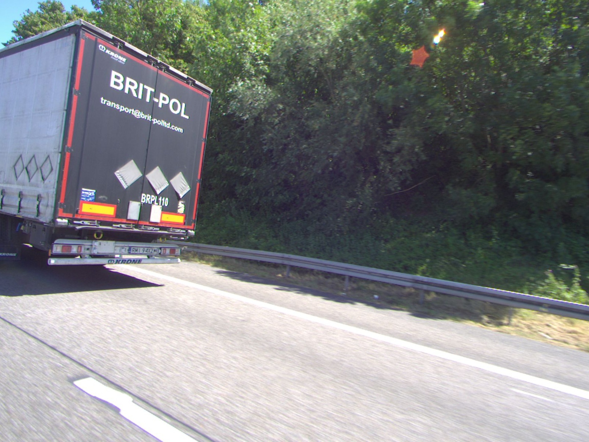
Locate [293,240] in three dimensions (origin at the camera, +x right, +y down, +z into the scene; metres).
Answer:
(-0.02, 0.73, 14.00)

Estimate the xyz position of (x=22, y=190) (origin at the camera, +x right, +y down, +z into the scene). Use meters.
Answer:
(-4.38, -0.46, 6.12)

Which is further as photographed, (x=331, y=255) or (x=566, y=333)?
(x=331, y=255)

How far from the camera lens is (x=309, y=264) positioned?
10601mm

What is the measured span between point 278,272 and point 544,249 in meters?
8.40

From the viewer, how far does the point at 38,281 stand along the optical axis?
6.75 metres

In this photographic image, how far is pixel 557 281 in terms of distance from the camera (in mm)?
9706

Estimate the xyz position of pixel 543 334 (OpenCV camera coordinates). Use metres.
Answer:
(5.22, 2.28, 7.28)

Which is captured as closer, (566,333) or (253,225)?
(566,333)

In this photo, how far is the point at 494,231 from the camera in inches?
456

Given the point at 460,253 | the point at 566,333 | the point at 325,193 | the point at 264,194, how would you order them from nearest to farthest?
the point at 566,333
the point at 460,253
the point at 325,193
the point at 264,194

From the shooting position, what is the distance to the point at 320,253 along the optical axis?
514 inches

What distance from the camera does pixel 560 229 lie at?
1150cm

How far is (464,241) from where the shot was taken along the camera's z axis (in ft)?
39.0

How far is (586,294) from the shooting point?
8863mm

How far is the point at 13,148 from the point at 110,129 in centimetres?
283

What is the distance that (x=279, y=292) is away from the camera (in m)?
8.46

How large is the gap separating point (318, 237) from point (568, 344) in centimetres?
881

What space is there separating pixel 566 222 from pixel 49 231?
1515 cm

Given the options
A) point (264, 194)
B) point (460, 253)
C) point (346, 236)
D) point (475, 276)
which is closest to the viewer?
point (475, 276)

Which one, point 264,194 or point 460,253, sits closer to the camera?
point 460,253

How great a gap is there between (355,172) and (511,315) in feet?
27.4

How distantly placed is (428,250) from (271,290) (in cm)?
591
